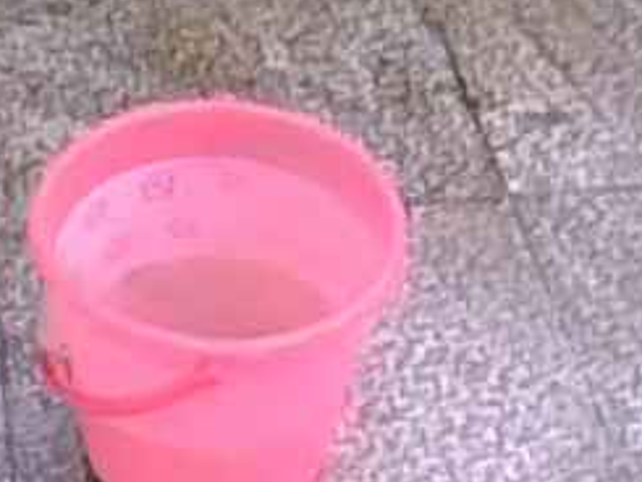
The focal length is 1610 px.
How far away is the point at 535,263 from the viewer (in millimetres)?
1838

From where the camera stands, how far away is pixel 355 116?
2.02 metres

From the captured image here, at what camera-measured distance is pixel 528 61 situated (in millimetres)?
2137

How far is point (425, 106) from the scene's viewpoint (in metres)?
2.04

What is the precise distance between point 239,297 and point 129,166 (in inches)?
6.92

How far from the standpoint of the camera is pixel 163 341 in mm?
1296

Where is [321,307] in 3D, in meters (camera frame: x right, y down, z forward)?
(0.000, 0.066, 1.595)

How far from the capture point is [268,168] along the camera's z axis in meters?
1.55

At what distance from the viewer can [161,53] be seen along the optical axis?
207.3cm

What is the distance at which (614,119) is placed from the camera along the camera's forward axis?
6.732ft

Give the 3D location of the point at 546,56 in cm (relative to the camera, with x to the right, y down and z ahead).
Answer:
(29.4, -24.2, 215.1)

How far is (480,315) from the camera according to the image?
1.76 m

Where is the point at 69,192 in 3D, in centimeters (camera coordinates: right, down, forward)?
(-23.1, -4.5, 147.0)

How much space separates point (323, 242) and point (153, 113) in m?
0.22
